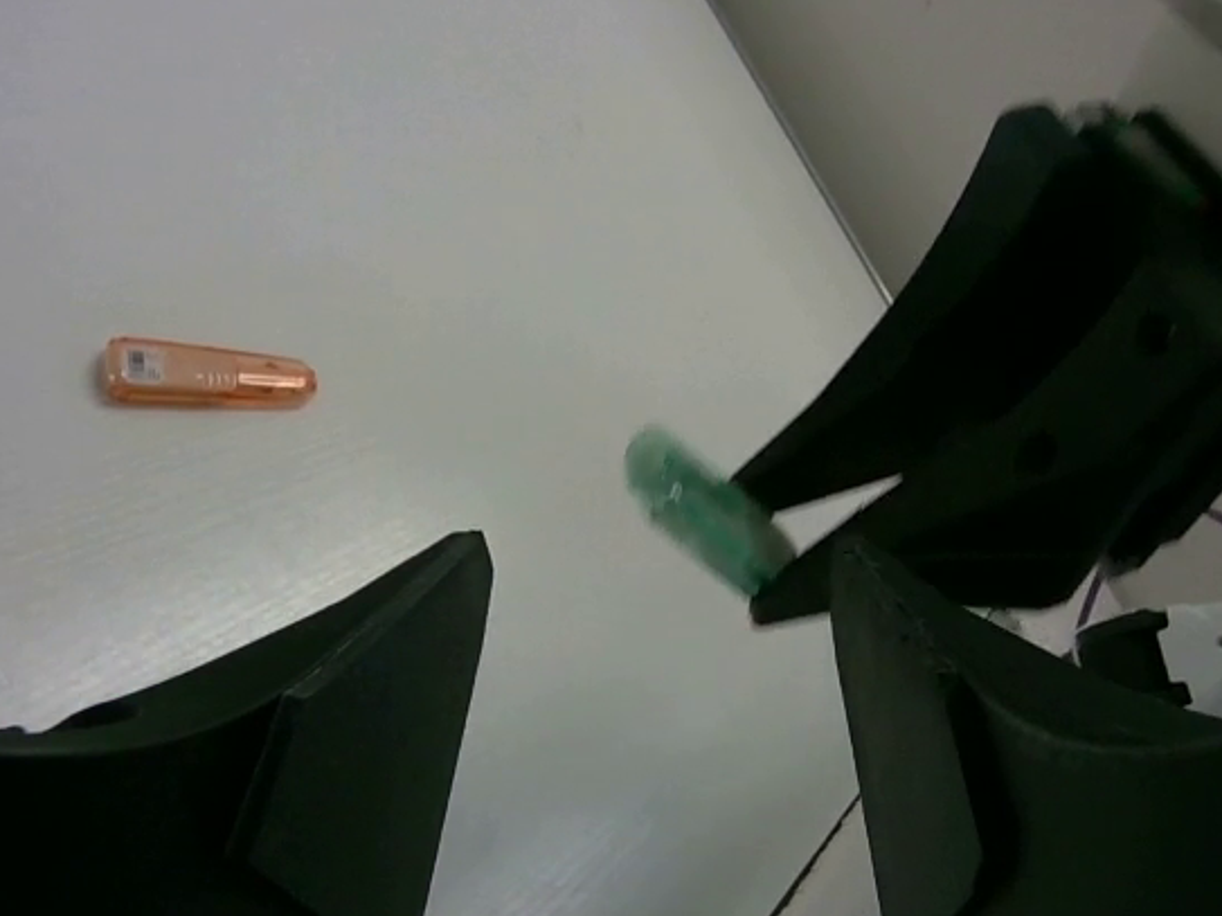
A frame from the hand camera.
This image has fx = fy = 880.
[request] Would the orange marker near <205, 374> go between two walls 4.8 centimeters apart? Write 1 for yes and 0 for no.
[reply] 1
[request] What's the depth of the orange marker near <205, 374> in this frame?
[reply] 37.4 centimeters
